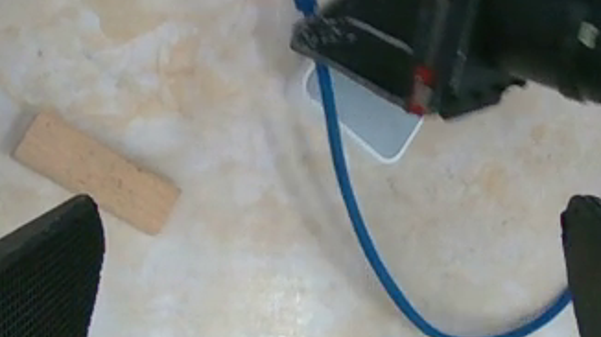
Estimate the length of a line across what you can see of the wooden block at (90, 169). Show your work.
Actual span: about 7.5 cm
Opposite edges: (26, 131), (168, 215)
Apparent span = sqrt((168 - 26)^2 + (215 - 131)^2) = 165 px
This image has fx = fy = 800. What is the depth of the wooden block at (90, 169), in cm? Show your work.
Distance = focal length * actual span / apparent span = 800 * 7.5 / 165 = 36.4 cm
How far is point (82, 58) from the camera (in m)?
0.386
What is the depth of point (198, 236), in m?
0.396
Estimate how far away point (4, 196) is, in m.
0.361
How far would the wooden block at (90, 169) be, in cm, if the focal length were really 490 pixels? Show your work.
Distance = focal length * actual span / apparent span = 490 * 7.5 / 165 = 22.3 cm
